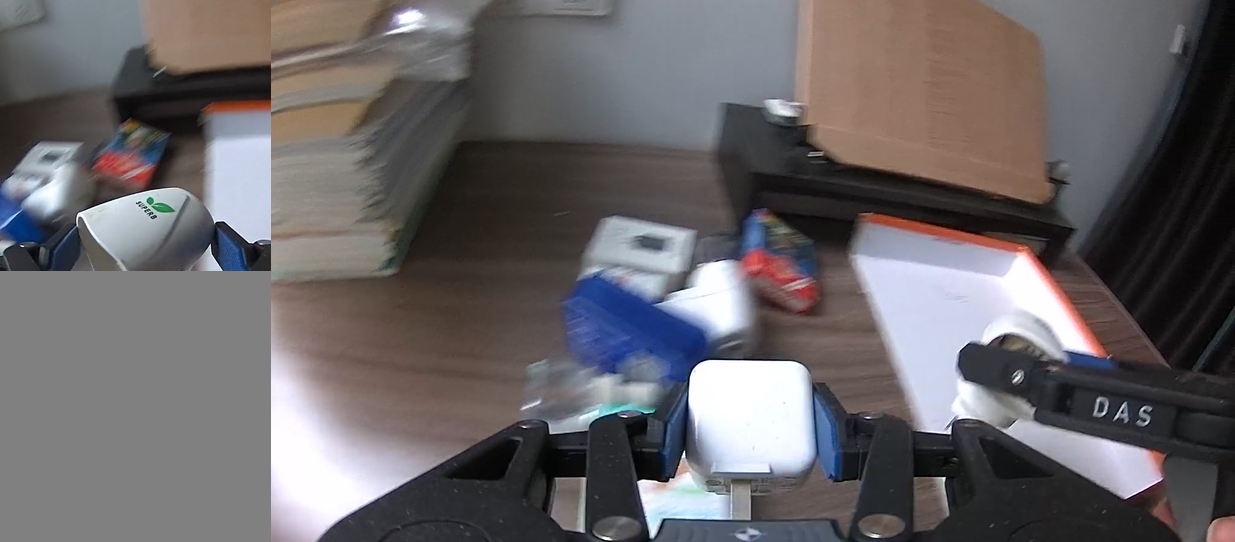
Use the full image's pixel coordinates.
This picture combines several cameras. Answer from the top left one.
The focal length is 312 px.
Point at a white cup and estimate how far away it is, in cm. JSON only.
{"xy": [150, 238], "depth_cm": 11.1}
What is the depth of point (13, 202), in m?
0.287
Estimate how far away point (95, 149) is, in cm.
40.2
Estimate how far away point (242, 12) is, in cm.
37.7
